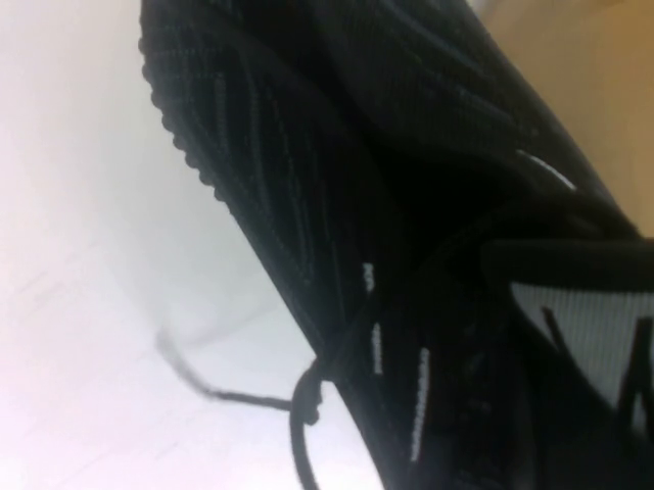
Please compute the straight-line distance between the spot at (134,58) and the spot at (108,120). Measure in cm. A rough figure will do. Number only.
4
Kindly provide the distance between the spot at (30,138) and the spot at (336,420). Measure in cm. A rough figure will do. Number only.
26
Taking depth into account, what's the distance between the spot at (74,301) and the spot at (78,437)? Measure in cm. A rough figure will do. Number only.
8
Depth estimate for the spot at (336,420), please. Measure in cm. A rough figure will do. Number only.
37
What's the depth of the spot at (108,120) in this frame? Measure in cm. A rough figure will do. Number only.
39
